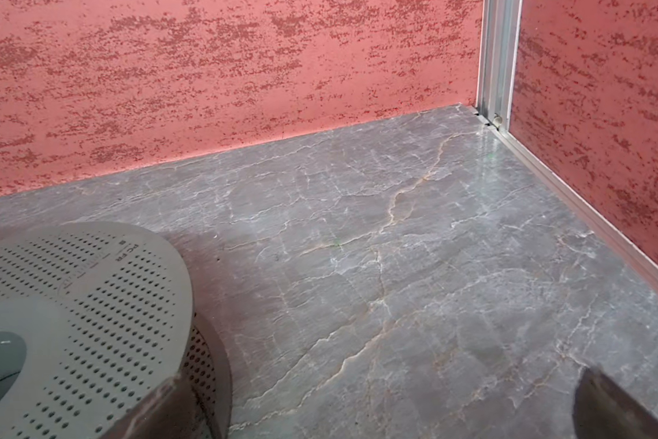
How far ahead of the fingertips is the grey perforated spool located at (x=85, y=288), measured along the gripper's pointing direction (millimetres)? Close to 97 millimetres.
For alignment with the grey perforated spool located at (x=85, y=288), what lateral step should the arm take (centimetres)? 15.1 centimetres left to line up with the grey perforated spool located at (x=85, y=288).
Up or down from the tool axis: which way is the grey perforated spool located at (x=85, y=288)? In the gripper's own frame, pointing straight at the grey perforated spool located at (x=85, y=288) requires the gripper to move down.
